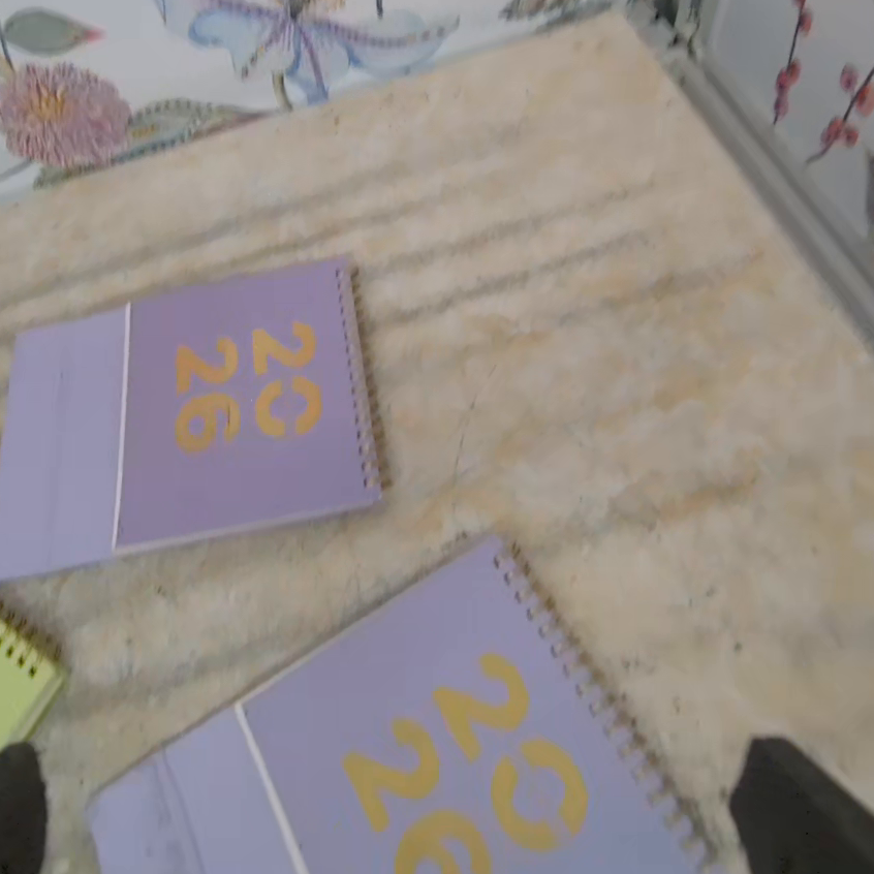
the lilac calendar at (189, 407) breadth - 22 cm
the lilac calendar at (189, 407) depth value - 39 cm
